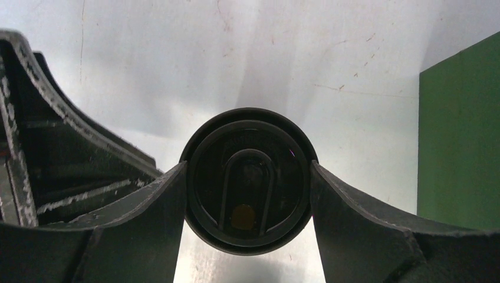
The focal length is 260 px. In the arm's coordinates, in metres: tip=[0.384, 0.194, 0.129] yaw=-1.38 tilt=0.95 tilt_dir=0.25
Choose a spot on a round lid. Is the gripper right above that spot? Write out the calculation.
Round lid: at (249, 153)
Going straight down, the gripper lands at: (249, 170)
Gap right in the picture: about 0.001 m
Gap up in the picture: about 0.010 m
Picture right, in the arm's axes = (cos(yaw), sin(yaw)) = (cos(-1.38), sin(-1.38)) = (0.190, -0.982)
Picture up, in the arm's axes = (-sin(yaw), cos(yaw)) = (0.982, 0.190)
Move = gap right * picture right + gap up * picture up = 0.001 * (0.190, -0.982) + 0.010 * (0.982, 0.190) = (0.010, 0.001) m
New position = tip + move = (0.384, 0.194) + (0.010, 0.001) = (0.394, 0.195) m
Length of the move = sqrt(0.010^2 + 0.001^2) = 0.010 m
Lined up (within 0.02 m)? 0.010 < 0.02, so yes
